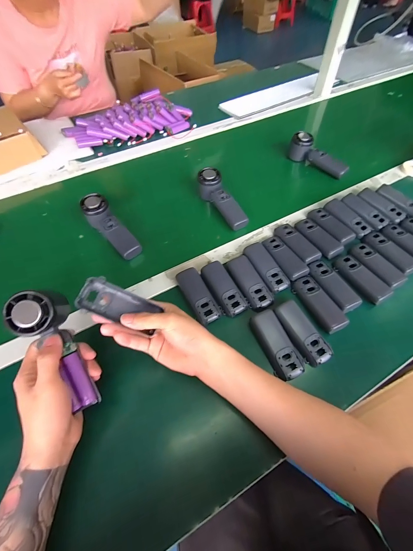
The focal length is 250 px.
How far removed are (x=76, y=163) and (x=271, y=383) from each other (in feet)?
2.36

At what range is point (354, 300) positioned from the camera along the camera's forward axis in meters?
0.41

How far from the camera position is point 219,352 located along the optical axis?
317 millimetres

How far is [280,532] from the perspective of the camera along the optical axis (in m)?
0.39

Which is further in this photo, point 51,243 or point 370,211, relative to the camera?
point 51,243

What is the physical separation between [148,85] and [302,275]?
1.26 m

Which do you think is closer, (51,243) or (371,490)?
(371,490)

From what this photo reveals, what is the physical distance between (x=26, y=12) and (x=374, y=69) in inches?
49.44

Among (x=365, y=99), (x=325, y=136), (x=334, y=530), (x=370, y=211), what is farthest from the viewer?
(x=325, y=136)

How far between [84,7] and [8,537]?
4.212 feet

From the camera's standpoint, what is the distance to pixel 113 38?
1.38m

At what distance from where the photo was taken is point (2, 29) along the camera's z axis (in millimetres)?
757

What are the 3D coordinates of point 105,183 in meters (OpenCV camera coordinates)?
(-0.345, -0.315, 0.864)

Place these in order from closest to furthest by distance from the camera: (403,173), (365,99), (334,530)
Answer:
(334,530), (403,173), (365,99)

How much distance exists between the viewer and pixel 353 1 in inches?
25.75

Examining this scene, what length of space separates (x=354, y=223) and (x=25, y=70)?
3.683 ft

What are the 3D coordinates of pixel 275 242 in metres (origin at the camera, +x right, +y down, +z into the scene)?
(0.136, -0.064, 0.482)

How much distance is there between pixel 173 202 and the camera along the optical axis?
976 millimetres

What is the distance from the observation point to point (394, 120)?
1.13m

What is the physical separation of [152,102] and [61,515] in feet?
2.99

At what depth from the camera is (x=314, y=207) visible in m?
0.55

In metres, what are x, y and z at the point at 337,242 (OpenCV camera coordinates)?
(0.256, -0.065, 0.474)

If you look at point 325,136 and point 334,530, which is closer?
point 334,530
